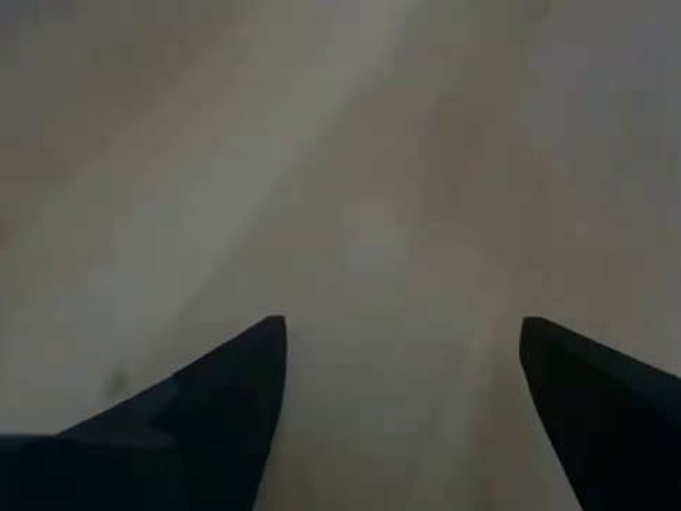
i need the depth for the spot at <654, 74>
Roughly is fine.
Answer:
183 mm
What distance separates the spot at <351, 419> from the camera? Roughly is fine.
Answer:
108 mm
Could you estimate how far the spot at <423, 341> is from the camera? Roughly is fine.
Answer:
119 mm
